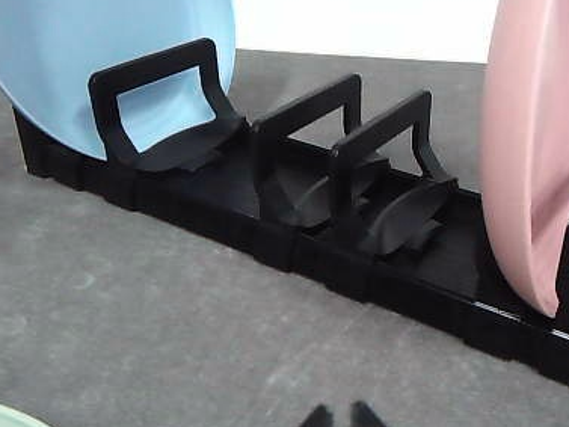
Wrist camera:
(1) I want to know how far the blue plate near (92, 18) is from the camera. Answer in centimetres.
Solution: 45.6 cm
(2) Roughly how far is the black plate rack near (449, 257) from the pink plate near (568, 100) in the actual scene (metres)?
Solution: 0.102 m
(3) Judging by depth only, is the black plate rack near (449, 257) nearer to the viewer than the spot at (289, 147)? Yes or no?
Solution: Yes
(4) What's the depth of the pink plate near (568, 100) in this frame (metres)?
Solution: 0.346 m
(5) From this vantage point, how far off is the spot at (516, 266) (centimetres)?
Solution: 25.7 cm
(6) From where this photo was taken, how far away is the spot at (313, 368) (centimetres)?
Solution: 30.3 cm
